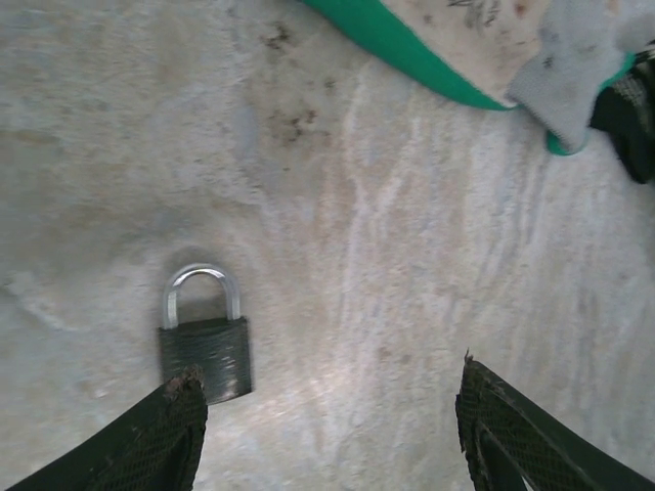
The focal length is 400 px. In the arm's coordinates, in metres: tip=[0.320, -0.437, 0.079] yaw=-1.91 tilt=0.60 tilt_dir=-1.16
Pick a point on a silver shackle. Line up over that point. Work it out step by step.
Silver shackle: pixel (169, 306)
Going straight down, the gripper lands at: (252, 318)
Gap right in the image ≈ -0.031 m
Gap up in the image ≈ 0.008 m
Image right, in the arm's axes = (cos(yaw), sin(yaw)) = (cos(-1.91), sin(-1.91)) = (-0.333, -0.943)
Image up, in the arm's axes = (-sin(yaw), cos(yaw)) = (0.943, -0.333)
Move = gap right × image right + gap up × image up = -0.031 × (-0.333, -0.943) + 0.008 × (0.943, -0.333) = (0.018, 0.027) m
New position = tip + move = (0.320, -0.437) + (0.018, 0.027) = (0.338, -0.410) m
Distance to move = √(0.018² + 0.027²) = 0.032 m
Already lined up (within 0.02 m)? 0.032 ≥ 0.02, so no
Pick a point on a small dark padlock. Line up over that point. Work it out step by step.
Small dark padlock: pixel (215, 345)
Going straight down, the gripper lands at: (252, 318)
Gap right in the image ≈ -0.016 m
Gap up in the image ≈ -0.006 m
Image right, in the arm's axes = (cos(yaw), sin(yaw)) = (cos(-1.91), sin(-1.91)) = (-0.333, -0.943)
Image up, in the arm's axes = (-sin(yaw), cos(yaw)) = (0.943, -0.333)
Move = gap right × image right + gap up × image up = -0.016 × (-0.333, -0.943) + (-0.006) × (0.943, -0.333) = (0.000, 0.017) m
New position = tip + move = (0.320, -0.437) + (0.000, 0.017) = (0.320, -0.420) m
Distance to move = √(0.000² + 0.017²) = 0.017 m
Already lined up (within 0.02 m)? 0.017 < 0.02, so yes
